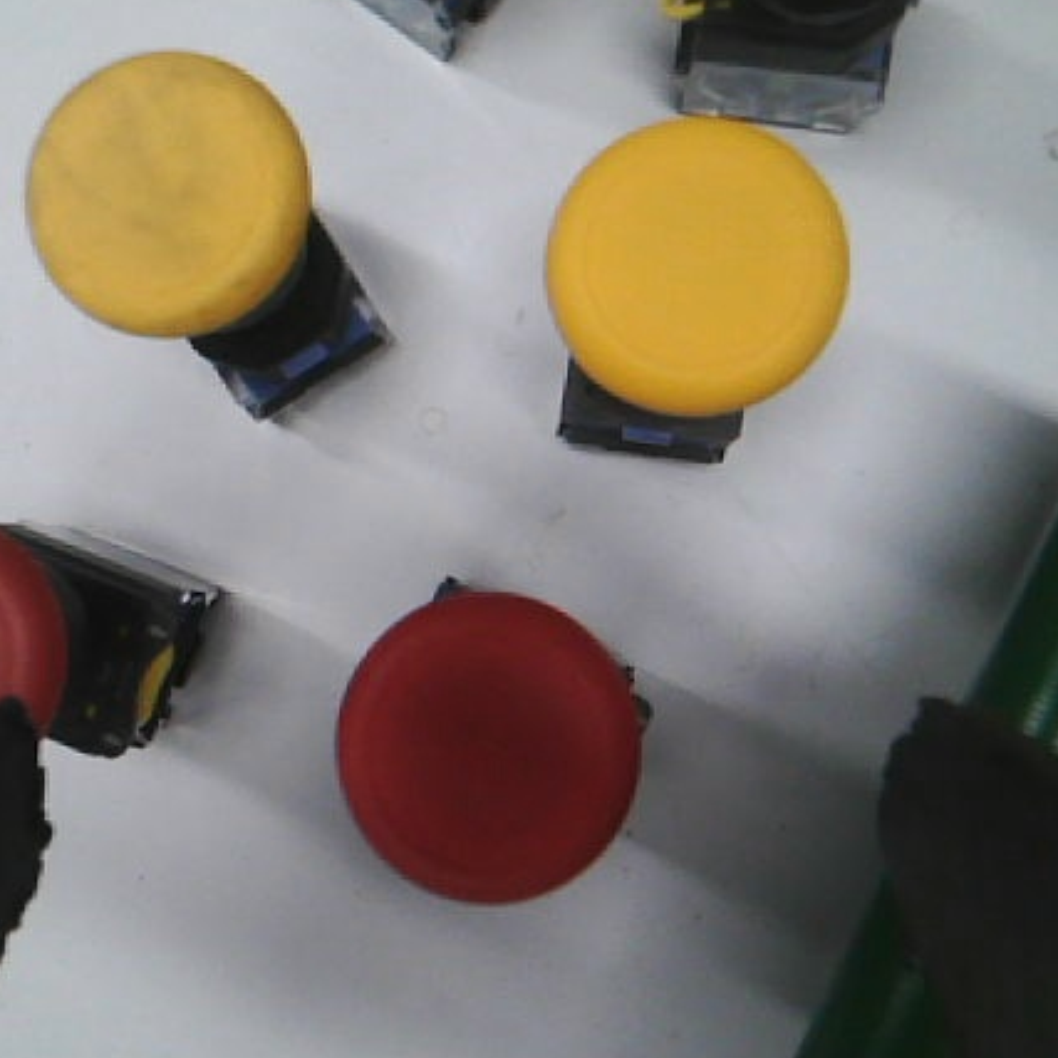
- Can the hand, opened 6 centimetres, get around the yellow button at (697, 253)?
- Yes.
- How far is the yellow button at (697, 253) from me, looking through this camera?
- The yellow button at (697, 253) sits about 15.3 centimetres away.
